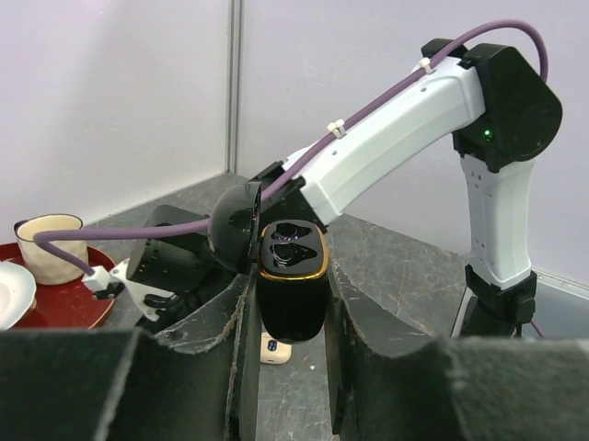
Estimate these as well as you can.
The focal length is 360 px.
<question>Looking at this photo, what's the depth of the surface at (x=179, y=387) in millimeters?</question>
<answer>48 mm</answer>
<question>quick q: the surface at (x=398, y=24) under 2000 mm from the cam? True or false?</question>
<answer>true</answer>
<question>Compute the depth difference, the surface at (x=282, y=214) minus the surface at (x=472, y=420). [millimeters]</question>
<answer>271 mm</answer>
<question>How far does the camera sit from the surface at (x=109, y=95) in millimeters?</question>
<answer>722 mm</answer>
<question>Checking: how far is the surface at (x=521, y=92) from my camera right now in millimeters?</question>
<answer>306 mm</answer>
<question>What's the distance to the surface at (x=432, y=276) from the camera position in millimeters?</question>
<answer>719 mm</answer>
